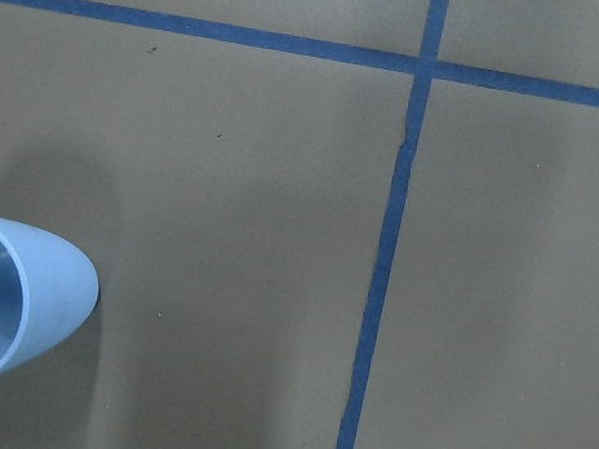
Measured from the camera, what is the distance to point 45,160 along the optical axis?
359mm

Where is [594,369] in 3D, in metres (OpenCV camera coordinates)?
(0.165, 0.081, 0.332)

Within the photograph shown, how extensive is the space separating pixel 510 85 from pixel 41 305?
0.27m

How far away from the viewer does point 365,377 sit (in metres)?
0.34

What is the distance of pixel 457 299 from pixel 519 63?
13.8 centimetres

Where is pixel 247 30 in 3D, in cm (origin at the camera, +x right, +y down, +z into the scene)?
(-3.1, -11.3, 35.5)

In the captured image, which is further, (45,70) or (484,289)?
(45,70)

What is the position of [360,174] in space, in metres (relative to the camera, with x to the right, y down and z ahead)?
(0.035, -0.028, 0.346)

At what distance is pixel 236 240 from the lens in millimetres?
349

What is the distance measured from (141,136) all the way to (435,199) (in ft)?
0.58

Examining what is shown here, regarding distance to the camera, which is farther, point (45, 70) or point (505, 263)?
point (45, 70)

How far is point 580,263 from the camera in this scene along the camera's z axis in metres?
0.34

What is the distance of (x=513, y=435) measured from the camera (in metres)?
0.33

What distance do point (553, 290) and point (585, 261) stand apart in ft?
0.08

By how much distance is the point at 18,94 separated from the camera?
0.36m

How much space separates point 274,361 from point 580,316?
174 millimetres

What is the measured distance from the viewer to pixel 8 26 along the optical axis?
36.5cm

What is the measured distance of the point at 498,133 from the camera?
342 millimetres

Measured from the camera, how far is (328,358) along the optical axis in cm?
34.2
